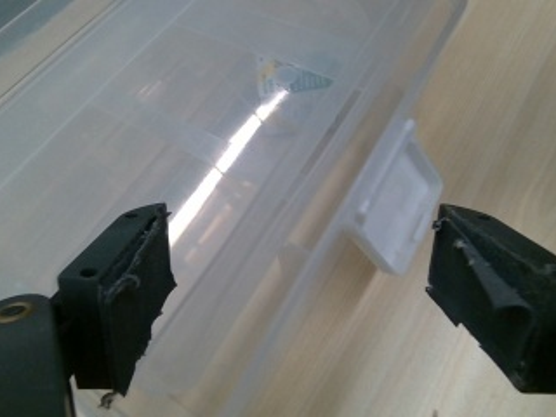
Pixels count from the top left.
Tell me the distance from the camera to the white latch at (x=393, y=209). 0.204 m
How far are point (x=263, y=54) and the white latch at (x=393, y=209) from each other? 0.247 m
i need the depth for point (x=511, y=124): 0.315 m
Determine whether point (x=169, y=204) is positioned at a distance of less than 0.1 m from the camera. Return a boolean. false
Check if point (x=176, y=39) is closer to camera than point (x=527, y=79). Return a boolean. false
